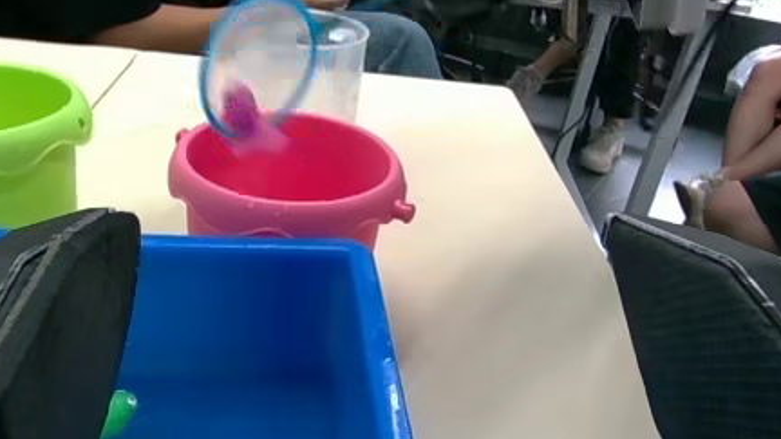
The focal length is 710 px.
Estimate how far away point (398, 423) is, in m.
0.214
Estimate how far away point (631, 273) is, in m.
0.094
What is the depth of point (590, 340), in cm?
39.0
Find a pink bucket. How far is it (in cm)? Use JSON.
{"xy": [331, 185], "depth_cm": 38.0}
